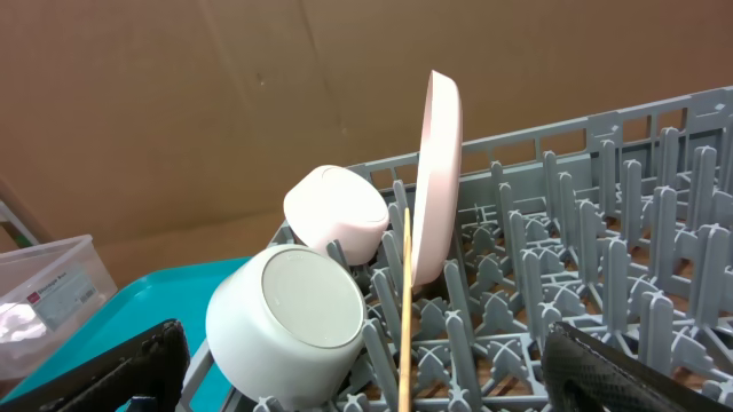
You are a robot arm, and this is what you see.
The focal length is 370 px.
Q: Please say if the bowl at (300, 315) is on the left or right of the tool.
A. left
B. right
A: A
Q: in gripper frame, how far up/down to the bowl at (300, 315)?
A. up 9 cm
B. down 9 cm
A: B
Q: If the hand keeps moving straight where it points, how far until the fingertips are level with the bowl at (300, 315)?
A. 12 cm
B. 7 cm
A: A
